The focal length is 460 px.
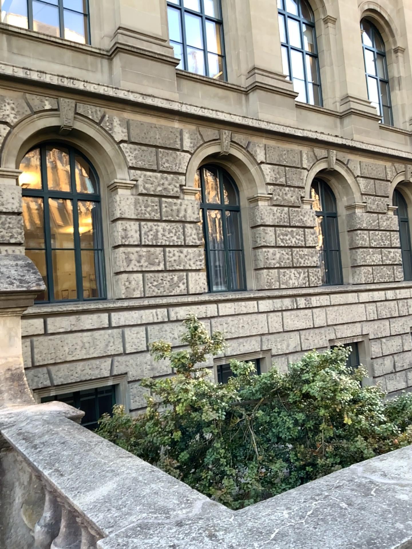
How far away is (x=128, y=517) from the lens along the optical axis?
1.34 metres

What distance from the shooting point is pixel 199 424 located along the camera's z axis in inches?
117

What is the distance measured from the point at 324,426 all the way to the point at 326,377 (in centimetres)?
32

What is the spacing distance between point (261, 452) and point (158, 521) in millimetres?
1793

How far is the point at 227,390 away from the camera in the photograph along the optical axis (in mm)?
2949

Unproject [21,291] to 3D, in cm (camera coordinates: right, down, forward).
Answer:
(-138, 17, 344)

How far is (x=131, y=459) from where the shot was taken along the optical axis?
177cm

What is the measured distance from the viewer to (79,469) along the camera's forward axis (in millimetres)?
1721

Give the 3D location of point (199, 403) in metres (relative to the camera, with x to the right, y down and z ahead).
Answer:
(-0.03, 0.82, 2.80)

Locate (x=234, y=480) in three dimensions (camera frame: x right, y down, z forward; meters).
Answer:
(0.17, 1.24, 2.69)

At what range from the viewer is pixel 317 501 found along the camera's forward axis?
4.40 ft

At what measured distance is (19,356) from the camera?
3.45 metres

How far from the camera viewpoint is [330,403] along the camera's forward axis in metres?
2.73

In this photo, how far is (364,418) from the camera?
113 inches

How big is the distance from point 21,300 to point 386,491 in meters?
2.85
